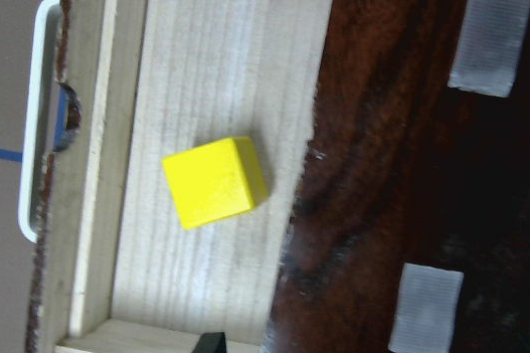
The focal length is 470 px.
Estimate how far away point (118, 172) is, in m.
0.321
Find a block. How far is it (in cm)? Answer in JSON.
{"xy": [214, 178], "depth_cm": 27.8}
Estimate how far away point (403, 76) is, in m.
0.235
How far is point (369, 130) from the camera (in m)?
0.238
